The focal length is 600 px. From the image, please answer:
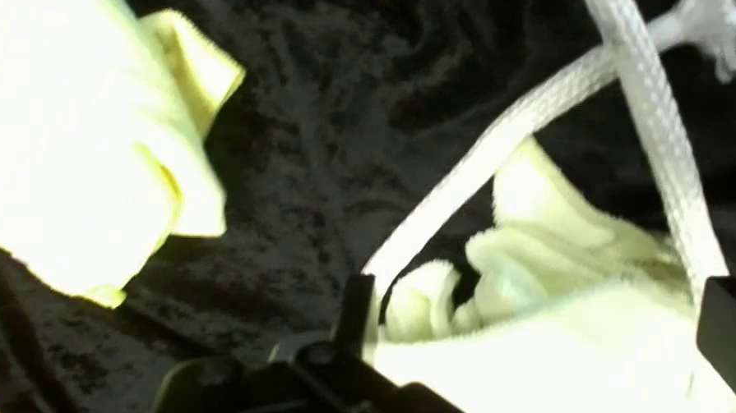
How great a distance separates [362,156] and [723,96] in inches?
5.44

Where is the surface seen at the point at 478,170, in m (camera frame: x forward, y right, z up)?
(0.236, 0.044, 0.014)

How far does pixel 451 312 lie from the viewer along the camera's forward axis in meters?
0.248

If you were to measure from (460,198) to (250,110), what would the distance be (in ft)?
0.310

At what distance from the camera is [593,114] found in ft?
0.719

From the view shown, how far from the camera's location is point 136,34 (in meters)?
0.231

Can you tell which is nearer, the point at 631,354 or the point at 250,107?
the point at 631,354

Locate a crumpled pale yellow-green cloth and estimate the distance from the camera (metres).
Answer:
(556, 365), 0.210 metres

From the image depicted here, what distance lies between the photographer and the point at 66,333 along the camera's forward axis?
1.161ft

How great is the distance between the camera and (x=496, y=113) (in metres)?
0.229

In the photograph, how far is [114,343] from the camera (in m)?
0.348

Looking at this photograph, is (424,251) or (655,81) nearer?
(655,81)

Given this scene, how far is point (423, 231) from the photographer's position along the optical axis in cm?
25.4

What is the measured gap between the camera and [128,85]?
229mm

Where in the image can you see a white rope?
[655,96]

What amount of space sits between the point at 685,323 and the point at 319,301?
16.3 cm

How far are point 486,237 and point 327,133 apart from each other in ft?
0.257

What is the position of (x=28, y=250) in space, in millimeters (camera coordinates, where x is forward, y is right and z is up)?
(298, -157, -21)
